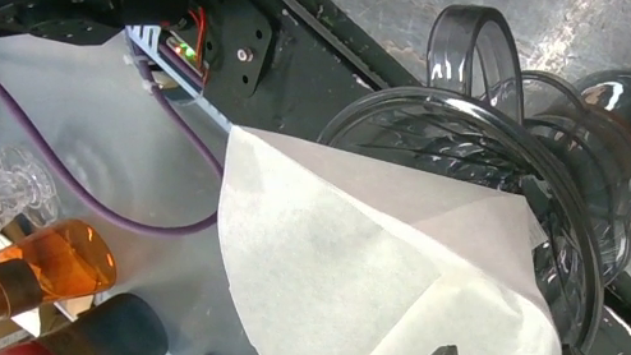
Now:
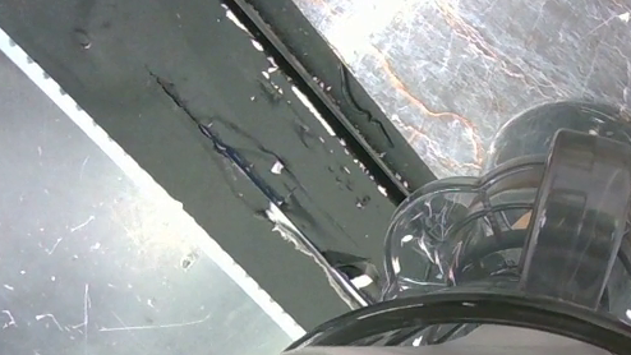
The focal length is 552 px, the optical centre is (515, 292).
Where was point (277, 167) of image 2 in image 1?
hidden
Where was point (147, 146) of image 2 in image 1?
hidden
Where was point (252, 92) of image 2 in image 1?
hidden
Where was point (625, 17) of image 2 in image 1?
out of view
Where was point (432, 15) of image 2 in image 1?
hidden
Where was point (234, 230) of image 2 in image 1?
hidden
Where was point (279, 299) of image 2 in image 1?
hidden
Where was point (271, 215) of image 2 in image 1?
hidden
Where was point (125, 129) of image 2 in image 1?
hidden
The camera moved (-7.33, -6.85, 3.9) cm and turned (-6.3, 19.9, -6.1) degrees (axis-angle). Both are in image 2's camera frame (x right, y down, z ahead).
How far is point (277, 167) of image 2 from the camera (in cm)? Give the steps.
Same point in image 1: hidden, so can't triangulate
Depth ≈ 31.2 cm
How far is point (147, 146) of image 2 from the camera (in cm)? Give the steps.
Same point in image 1: hidden, so can't triangulate
Depth ≈ 31.9 cm
